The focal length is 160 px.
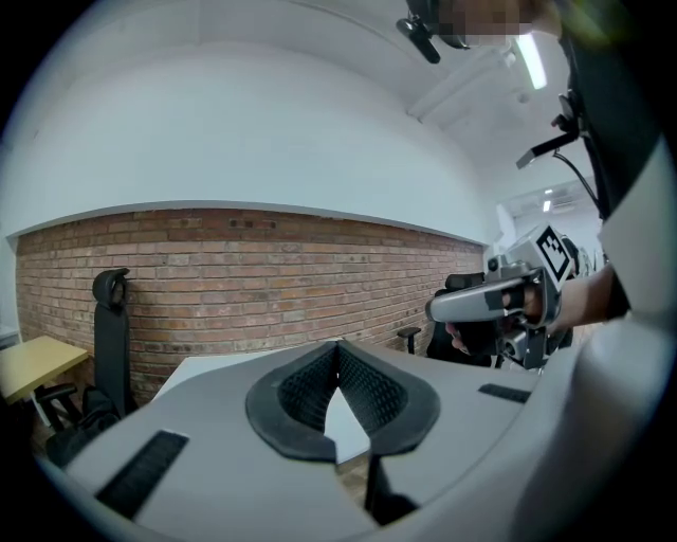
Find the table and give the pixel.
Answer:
[195,365]

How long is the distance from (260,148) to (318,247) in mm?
580

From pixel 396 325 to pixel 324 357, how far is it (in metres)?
1.159

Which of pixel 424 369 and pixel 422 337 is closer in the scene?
pixel 424 369

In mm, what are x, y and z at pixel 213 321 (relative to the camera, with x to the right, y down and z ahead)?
(-571, 242, 609)

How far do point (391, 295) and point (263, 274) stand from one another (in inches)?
33.12

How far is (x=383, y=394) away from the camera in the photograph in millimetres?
67

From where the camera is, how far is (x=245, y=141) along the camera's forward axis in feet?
1.879

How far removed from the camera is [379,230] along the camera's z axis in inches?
42.17

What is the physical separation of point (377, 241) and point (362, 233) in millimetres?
129

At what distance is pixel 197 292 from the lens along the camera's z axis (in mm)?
587

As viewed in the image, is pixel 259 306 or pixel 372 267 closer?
pixel 259 306

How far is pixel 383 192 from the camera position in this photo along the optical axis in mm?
930

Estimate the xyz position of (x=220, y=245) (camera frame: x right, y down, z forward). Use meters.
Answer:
(-0.546, -0.112, 0.648)

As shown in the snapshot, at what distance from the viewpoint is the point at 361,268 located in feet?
3.233

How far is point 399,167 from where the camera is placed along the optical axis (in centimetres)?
103.0

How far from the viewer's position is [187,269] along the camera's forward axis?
57.3 centimetres

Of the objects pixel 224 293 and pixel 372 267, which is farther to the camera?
pixel 372 267
